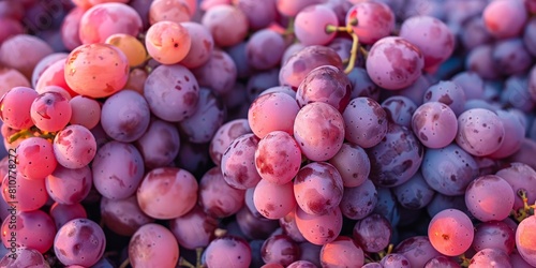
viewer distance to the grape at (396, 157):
28.6 cm
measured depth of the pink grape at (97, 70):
28.6 cm
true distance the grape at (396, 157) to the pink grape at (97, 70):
11.0 cm
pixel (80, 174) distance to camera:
28.7 cm
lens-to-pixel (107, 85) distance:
29.1 cm
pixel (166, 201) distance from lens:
29.3 cm
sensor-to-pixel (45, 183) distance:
28.9 cm
